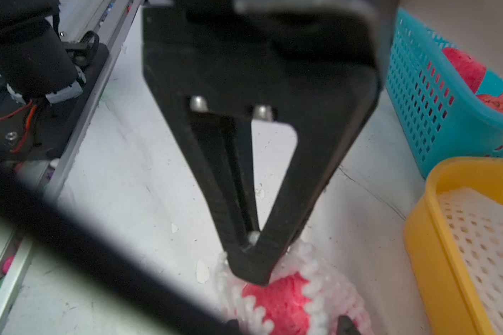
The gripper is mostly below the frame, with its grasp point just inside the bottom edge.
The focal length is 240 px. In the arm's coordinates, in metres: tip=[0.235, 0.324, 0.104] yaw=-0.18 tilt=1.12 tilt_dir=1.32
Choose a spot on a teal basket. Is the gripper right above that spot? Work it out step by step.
Teal basket: pixel (451, 126)
Spot straight below the gripper: (286, 330)
Gap right in the picture ≈ 0.144 m
Gap up in the picture ≈ 0.151 m
Picture right, in the arm's axes = (cos(yaw), sin(yaw)) = (cos(-0.18), sin(-0.18)) = (0.984, -0.179)
Picture up, in the arm's axes = (-sin(yaw), cos(yaw)) = (0.179, 0.984)
Move = gap right · picture right + gap up · picture up = 0.144 · (0.984, -0.179) + 0.151 · (0.179, 0.984) = (0.169, 0.123) m
Target = tip + move = (0.235, 0.324) + (0.169, 0.123) = (0.404, 0.447) m
Distance to move = √(0.169² + 0.123²) = 0.209 m
Lined up (within 0.02 m)? 0.209 ≥ 0.02, so no
